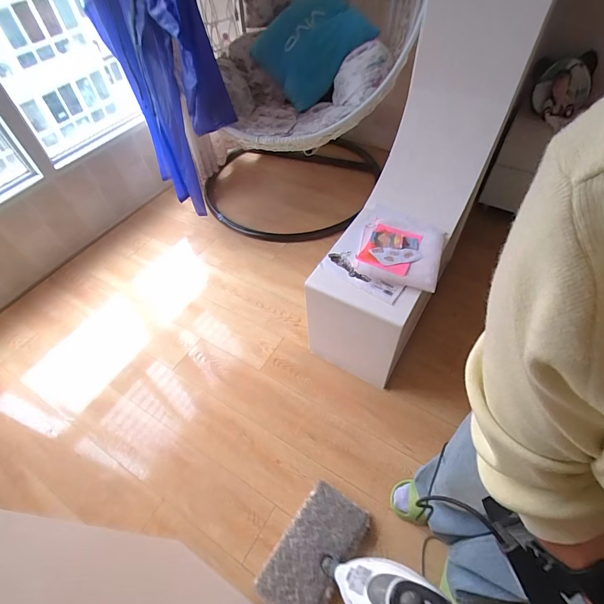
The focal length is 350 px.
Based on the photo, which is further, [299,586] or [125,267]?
[125,267]

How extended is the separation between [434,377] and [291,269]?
0.774 m

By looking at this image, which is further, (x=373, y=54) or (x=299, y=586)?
(x=373, y=54)

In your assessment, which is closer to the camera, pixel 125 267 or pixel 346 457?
pixel 346 457

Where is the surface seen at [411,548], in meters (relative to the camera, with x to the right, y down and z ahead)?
(0.309, 0.693, 0.979)

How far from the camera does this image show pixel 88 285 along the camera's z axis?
1568mm

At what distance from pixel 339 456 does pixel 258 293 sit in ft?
2.491

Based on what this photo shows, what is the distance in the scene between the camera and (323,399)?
1.246m

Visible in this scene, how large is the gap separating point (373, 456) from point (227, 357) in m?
0.641

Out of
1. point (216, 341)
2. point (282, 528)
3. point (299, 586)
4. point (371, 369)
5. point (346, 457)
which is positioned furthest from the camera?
point (216, 341)

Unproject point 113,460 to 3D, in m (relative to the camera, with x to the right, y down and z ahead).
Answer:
(-0.625, 0.524, 1.151)

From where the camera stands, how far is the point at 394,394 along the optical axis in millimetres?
1243

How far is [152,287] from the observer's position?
180.6 cm

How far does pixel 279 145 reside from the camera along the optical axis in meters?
1.343

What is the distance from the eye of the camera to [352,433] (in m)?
1.173

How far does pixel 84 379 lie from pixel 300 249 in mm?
1175

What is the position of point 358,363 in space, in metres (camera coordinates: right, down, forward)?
(0.206, 0.224, 1.269)

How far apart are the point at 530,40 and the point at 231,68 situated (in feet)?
4.040

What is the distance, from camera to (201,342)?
55.17 inches

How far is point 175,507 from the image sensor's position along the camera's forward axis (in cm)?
104.2

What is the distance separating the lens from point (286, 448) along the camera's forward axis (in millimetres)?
1139

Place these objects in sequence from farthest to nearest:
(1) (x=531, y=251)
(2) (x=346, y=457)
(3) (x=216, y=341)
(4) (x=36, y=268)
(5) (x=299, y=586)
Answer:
(4) (x=36, y=268), (3) (x=216, y=341), (2) (x=346, y=457), (5) (x=299, y=586), (1) (x=531, y=251)

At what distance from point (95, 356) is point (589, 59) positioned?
8.208 feet
